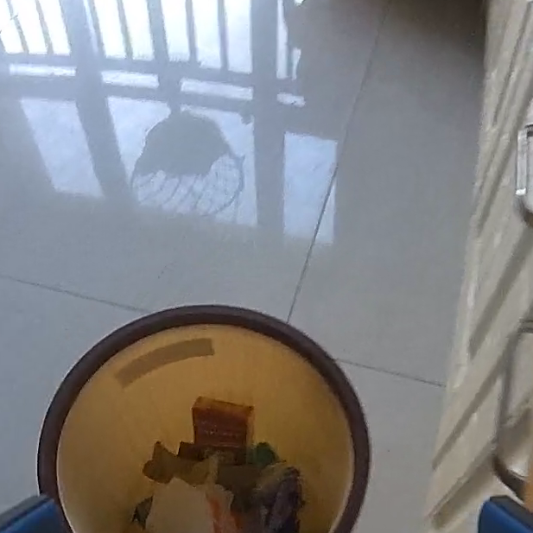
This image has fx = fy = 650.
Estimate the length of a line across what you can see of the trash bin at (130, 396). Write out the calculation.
Real span ≈ 24.2 cm
Edges: (42, 432), (364, 493)
Span in the image = √((364 - 42)² + (493 - 432)²) = 328 px
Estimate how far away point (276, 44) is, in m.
1.12
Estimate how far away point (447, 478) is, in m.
0.53
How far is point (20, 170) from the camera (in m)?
0.96
